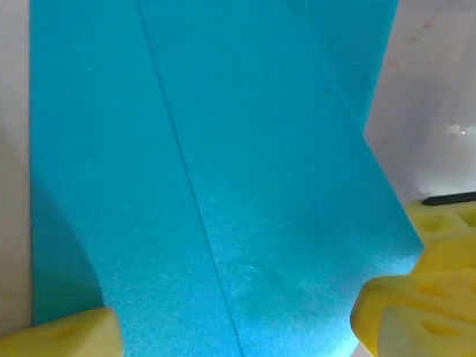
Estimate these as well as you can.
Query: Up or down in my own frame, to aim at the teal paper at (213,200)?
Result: Up
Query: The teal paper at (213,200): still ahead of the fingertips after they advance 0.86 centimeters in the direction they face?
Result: Yes
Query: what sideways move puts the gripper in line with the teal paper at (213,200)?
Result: 0.8 centimeters left
